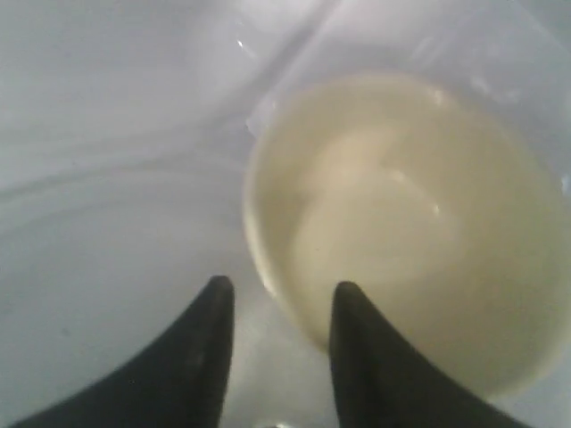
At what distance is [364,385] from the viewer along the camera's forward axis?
82 mm

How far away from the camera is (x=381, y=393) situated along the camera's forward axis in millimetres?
70

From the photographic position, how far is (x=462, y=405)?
67 mm

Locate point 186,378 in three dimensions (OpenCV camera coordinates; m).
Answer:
(-0.016, 0.029, 0.071)

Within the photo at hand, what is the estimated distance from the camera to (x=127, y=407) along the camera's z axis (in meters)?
0.061

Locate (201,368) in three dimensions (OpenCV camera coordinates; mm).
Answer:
(-14, 29, 76)

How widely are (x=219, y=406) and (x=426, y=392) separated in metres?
0.051

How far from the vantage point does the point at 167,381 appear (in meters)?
0.070

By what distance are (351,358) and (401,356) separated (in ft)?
0.045

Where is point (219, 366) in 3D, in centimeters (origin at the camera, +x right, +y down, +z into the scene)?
(-1.4, 3.7, 9.6)

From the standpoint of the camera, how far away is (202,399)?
0.254ft

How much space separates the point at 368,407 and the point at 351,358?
0.015 meters

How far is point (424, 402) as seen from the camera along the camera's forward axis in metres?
0.067

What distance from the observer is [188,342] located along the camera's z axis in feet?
0.271

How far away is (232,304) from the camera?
10.6cm
